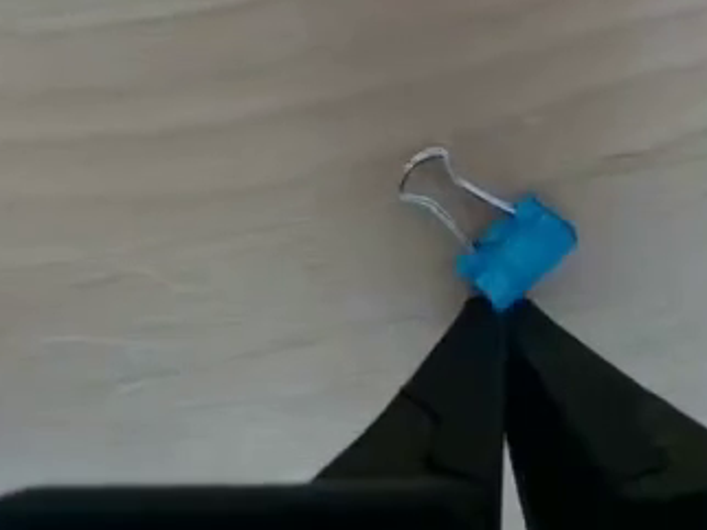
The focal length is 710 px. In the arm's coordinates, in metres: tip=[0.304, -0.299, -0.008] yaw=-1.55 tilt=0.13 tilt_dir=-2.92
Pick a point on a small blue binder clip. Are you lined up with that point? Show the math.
Small blue binder clip: pixel (510, 254)
Spot straight below the gripper: (493, 325)
Gap right in the image ≈ 0.000 m
Gap up in the image ≈ 0.017 m
Image right, in the arm's axes = (cos(yaw), sin(yaw)) = (cos(-1.55), sin(-1.55)) = (0.021, -1.000)
Image up, in the arm's axes = (-sin(yaw), cos(yaw)) = (1.000, 0.021)
Move = gap right × image right + gap up × image up = 0.000 × (0.021, -1.000) + 0.017 × (1.000, 0.021) = (0.017, 0.000) m
Target = tip + move = (0.304, -0.299) + (0.017, 0.000) = (0.321, -0.299) m
Length of the move = √(0.017² + 0.000²) = 0.017 m
Lined up (within 0.02 m)? 0.017 < 0.02, so yes
